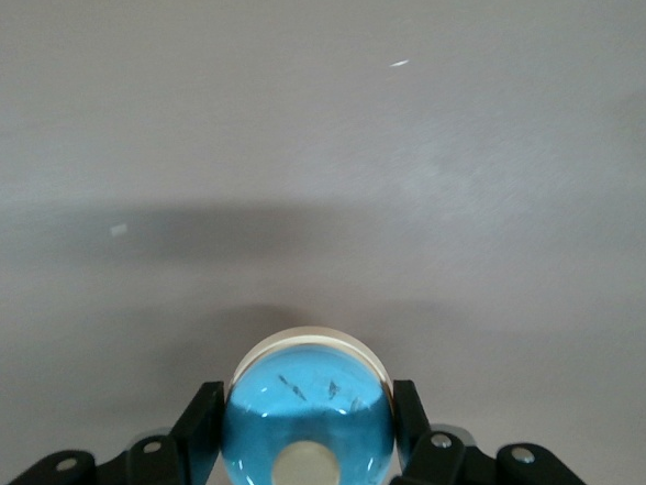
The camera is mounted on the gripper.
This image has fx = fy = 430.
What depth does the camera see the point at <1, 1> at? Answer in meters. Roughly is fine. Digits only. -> 0.21
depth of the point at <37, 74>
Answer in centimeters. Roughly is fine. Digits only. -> 22
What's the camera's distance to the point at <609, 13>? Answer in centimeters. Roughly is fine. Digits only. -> 21
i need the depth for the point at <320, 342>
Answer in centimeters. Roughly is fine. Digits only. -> 15
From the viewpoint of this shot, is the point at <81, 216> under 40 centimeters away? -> Yes
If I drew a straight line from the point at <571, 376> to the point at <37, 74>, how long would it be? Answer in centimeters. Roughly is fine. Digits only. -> 32
